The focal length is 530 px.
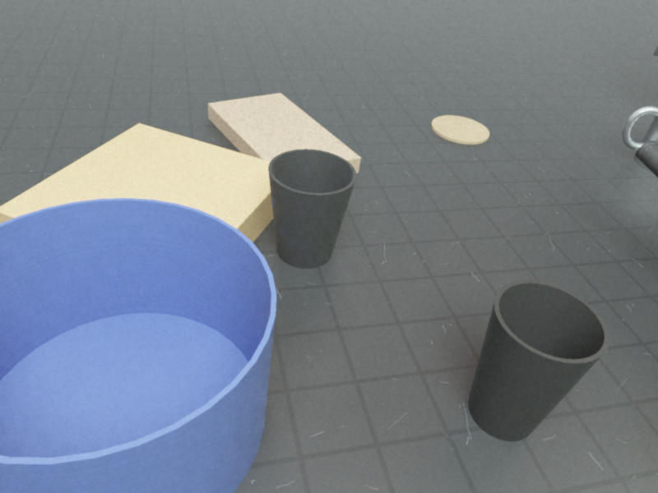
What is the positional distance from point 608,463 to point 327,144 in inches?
17.83

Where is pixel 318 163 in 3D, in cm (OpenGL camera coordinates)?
(-1.0, 8.1, -50.7)

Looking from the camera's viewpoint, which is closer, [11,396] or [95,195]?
[11,396]

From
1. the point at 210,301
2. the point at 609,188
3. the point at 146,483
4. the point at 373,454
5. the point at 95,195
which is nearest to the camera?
the point at 146,483

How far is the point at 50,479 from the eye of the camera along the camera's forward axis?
228mm

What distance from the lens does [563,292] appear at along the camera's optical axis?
0.363 meters

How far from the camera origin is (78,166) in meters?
0.532

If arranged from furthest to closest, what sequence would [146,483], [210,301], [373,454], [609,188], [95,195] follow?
1. [609,188]
2. [95,195]
3. [210,301]
4. [373,454]
5. [146,483]

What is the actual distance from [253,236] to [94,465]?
12.55 inches

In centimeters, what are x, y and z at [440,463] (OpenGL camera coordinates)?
(7.7, -15.1, -36.4)

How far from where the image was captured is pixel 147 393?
37.8 centimetres

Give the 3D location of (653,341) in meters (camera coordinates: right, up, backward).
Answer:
(0.298, -0.087, -0.483)

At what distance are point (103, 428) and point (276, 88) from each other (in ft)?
2.044

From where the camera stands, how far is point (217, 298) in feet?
1.339

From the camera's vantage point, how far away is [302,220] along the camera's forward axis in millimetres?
463

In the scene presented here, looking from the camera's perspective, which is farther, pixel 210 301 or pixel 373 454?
pixel 210 301

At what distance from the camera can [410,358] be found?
43.5 centimetres

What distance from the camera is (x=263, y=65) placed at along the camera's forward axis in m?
0.917

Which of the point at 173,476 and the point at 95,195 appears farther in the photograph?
the point at 95,195

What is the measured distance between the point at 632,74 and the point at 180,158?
1.001m

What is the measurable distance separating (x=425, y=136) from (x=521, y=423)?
0.490 meters

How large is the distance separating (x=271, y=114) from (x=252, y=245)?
0.409m

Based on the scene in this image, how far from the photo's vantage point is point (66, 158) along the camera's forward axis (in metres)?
0.616
